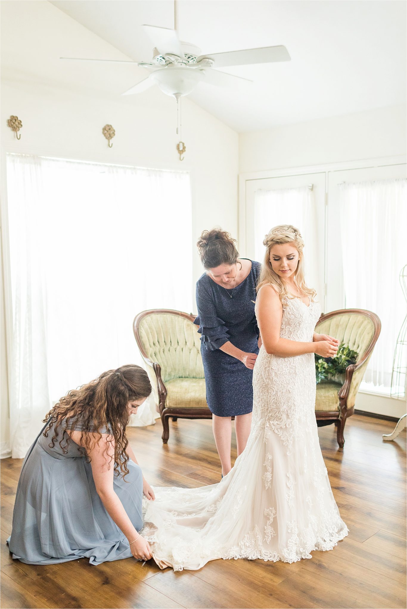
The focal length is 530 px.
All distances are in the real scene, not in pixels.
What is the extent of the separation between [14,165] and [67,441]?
8.10ft

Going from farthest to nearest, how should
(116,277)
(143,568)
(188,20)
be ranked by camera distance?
(116,277), (188,20), (143,568)

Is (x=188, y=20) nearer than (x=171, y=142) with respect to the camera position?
Yes

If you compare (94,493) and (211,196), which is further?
(211,196)

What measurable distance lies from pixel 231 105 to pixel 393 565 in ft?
13.8

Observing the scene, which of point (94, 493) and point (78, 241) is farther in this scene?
point (78, 241)

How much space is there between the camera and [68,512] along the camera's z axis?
2533 millimetres

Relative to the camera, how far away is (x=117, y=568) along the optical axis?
2.54m

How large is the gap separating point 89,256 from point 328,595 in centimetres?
327

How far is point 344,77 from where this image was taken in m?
4.37

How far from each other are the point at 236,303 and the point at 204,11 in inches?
89.1

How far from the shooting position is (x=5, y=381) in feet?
13.5

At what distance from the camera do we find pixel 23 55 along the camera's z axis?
13.1 ft

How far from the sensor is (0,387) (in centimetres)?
409

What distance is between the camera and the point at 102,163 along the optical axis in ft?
15.3

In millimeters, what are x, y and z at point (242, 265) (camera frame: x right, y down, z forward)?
(227, -231, 3131)

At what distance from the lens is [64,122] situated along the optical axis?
4.32m

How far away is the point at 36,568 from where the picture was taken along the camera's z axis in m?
2.54

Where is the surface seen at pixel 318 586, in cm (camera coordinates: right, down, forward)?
(52, 126, 237)

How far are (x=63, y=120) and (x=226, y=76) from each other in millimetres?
1697

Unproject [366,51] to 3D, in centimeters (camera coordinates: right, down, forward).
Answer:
(122, -189, 396)

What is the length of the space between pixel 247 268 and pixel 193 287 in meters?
2.35

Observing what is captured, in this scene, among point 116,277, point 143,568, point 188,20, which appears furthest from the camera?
point 116,277
